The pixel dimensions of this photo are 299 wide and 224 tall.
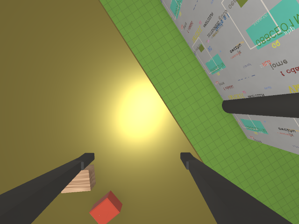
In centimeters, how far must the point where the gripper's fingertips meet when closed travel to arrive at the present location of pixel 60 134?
15.2

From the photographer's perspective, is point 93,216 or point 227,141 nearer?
point 93,216

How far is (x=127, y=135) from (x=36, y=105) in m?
0.150

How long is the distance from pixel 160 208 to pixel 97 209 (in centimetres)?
9.7

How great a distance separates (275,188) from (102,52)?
112.0 centimetres

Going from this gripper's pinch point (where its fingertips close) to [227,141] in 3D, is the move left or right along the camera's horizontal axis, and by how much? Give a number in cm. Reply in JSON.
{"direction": "right", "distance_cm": 44.9}

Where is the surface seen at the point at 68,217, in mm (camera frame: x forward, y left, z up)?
(244, 131, -169)

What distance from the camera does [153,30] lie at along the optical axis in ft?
2.751

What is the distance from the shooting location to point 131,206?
0.242 meters

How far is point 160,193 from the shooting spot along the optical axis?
241 mm

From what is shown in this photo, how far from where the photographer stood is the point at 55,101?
0.240 m

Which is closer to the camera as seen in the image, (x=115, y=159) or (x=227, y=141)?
(x=115, y=159)

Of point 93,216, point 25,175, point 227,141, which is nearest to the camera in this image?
point 93,216

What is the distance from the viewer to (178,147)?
23.9 centimetres

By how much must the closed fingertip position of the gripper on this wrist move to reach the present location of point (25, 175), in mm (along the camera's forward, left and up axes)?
(84, 186, -55)

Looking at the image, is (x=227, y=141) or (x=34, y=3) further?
(x=227, y=141)

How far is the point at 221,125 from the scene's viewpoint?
0.847 metres

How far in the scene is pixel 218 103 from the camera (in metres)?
0.844

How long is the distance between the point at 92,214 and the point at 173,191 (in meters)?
0.124

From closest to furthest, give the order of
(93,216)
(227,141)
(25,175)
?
(93,216)
(25,175)
(227,141)

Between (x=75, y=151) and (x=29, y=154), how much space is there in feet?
0.247

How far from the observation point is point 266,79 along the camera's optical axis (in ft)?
1.598

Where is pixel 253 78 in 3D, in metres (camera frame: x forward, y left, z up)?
(0.536, -0.366, 0.119)

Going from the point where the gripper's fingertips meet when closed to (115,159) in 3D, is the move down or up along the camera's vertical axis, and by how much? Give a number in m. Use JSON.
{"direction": "down", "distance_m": 0.029}

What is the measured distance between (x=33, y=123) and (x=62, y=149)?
61 mm

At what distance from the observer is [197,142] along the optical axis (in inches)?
33.53

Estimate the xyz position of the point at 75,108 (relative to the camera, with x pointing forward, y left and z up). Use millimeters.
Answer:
(239, 117, 5)
